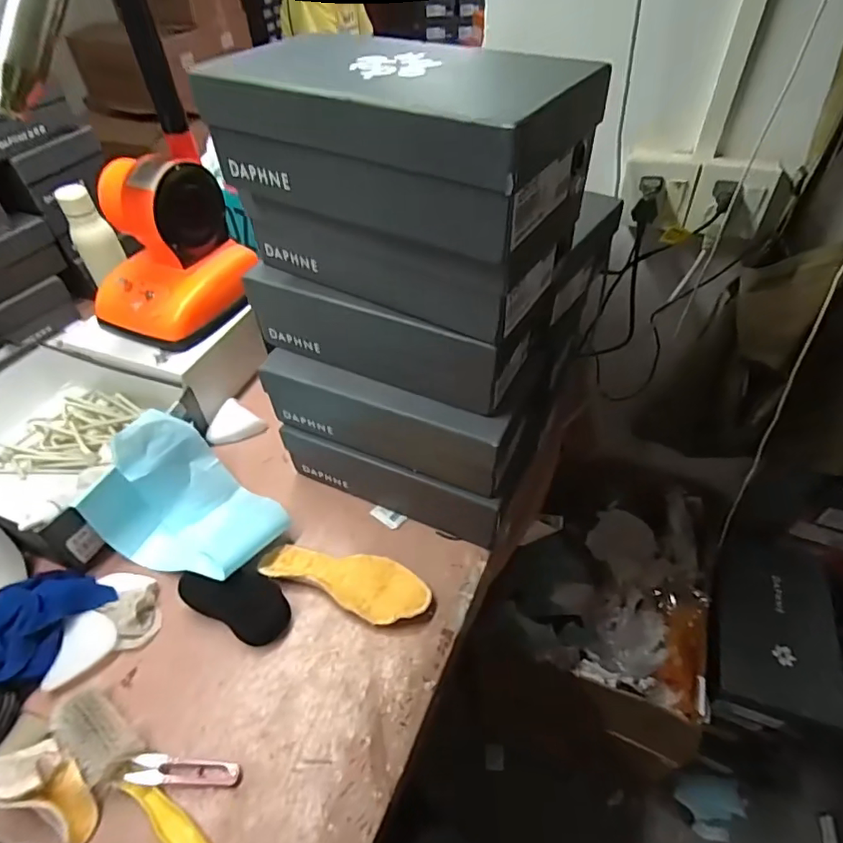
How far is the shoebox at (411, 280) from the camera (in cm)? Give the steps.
Endpoints: (248, 212), (577, 216)
Actual span ≈ 32.6 cm
Span in pixels = √((577 − 248)² + (216 − 212)²) = 329 px
Focal length ≈ 520 px
Depth = focal length × actual span ÷ span in pixels = 520 × 32.6 ÷ 329 = 51.5 cm
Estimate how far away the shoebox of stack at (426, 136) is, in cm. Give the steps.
Endpoints: (189, 72), (602, 120)
Actual span ≈ 34.8 cm
Span in pixels = √((602 − 189)² + (120 − 72)²) = 416 px
Depth = focal length × actual span ÷ span in pixels = 520 × 34.8 ÷ 416 = 43.5 cm
